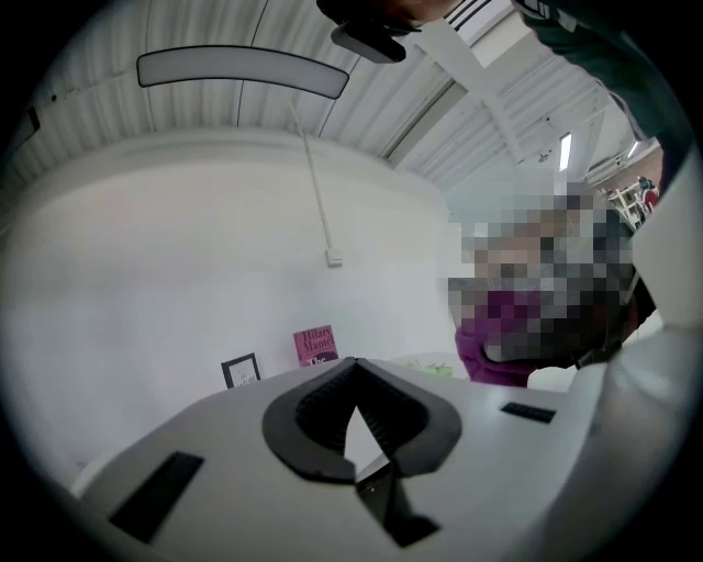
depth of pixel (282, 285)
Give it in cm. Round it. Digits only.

71

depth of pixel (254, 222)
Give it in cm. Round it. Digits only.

74

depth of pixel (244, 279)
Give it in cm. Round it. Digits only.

64

